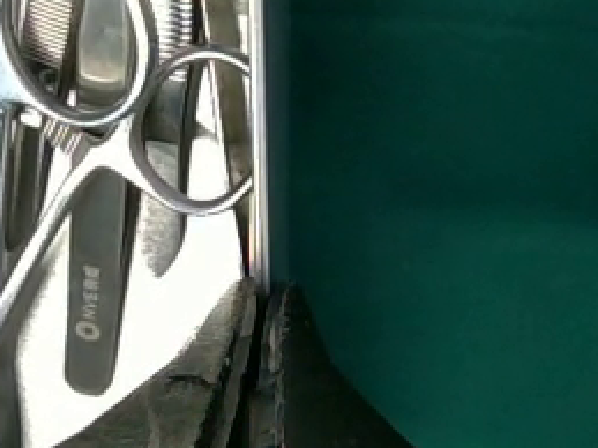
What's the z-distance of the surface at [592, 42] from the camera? About 155 mm.
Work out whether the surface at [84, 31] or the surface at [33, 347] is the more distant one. The surface at [33, 347].
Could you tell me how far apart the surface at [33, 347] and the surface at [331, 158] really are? About 71 mm.
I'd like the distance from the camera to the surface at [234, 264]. About 172 mm.
